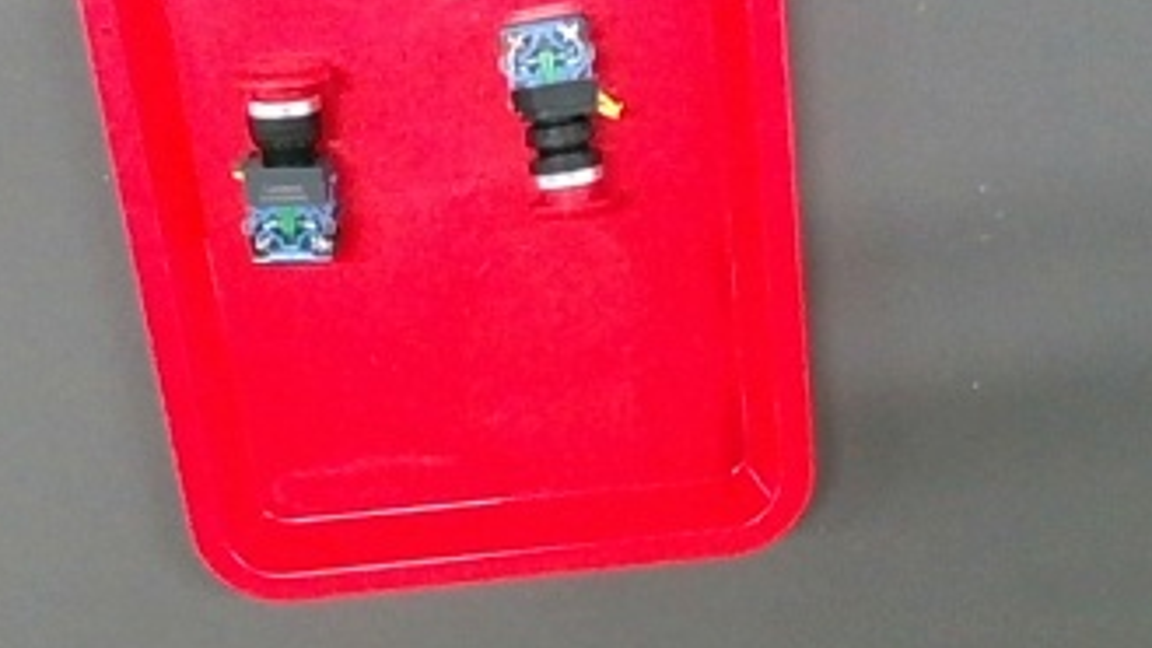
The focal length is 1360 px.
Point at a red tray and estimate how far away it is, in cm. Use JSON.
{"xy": [516, 380], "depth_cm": 58.4}
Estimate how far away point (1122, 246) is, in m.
0.57
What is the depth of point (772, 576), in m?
0.61
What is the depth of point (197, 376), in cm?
56.8
